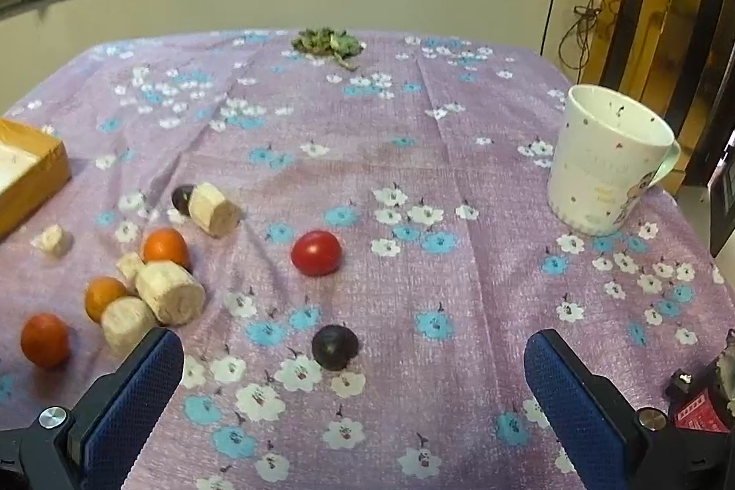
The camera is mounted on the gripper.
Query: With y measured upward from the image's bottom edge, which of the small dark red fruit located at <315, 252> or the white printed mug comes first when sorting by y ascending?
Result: The small dark red fruit
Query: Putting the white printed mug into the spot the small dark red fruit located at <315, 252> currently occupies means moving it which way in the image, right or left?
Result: Left
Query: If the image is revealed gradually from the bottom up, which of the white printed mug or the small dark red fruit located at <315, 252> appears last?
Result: The white printed mug
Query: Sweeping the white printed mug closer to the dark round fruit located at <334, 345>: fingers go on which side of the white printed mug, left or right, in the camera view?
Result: Right
